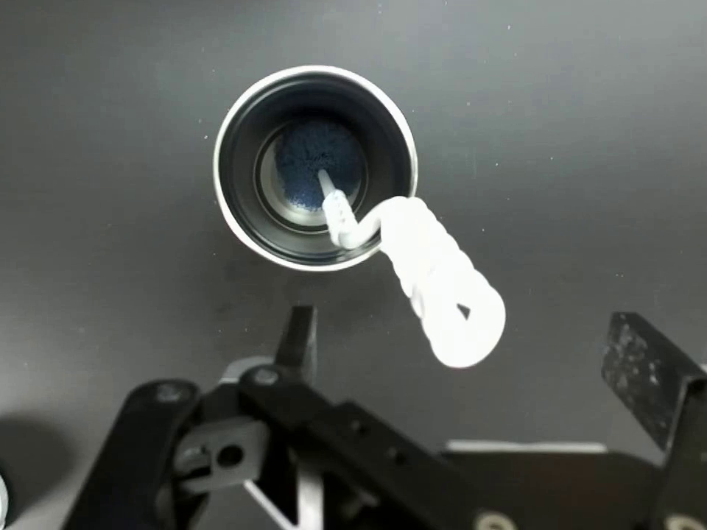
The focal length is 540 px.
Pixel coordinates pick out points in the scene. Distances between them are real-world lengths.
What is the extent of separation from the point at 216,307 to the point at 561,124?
1.108 ft

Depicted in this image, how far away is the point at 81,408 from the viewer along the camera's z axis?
468 millimetres

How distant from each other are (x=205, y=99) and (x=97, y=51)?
0.290 ft

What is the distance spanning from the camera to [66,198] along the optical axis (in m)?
0.441

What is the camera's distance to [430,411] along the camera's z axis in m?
0.497

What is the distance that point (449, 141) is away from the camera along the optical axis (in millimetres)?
461

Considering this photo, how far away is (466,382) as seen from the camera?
49.7cm

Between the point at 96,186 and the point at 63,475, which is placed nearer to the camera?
the point at 96,186

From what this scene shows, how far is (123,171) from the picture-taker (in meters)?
0.441

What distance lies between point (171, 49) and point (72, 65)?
0.253ft

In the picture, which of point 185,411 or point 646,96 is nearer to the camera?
point 185,411

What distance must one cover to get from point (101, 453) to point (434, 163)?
406mm

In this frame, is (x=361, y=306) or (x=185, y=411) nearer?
(x=185, y=411)

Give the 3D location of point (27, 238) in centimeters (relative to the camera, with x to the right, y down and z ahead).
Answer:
(-26.4, -2.1, 44.3)

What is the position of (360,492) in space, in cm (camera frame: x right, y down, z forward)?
(0.1, 3.5, 8.2)

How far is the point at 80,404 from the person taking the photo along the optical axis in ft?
1.533

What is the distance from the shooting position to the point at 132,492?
82mm

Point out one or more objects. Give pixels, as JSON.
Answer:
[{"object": "jar", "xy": [240, 147]}]
